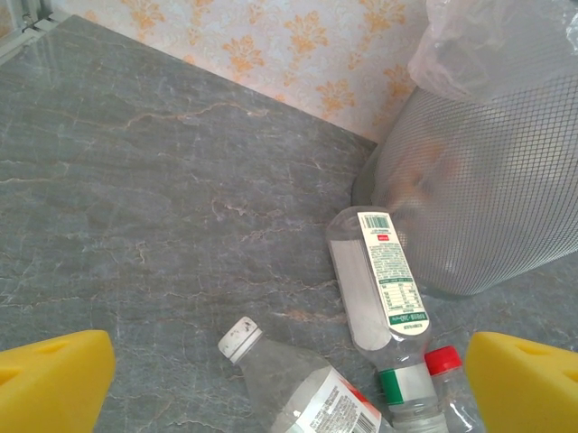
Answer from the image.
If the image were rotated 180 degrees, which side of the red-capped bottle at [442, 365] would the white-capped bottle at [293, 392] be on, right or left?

right

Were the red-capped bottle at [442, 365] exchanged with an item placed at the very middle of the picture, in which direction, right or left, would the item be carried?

right

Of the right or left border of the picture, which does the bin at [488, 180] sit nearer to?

right

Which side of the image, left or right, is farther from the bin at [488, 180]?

left

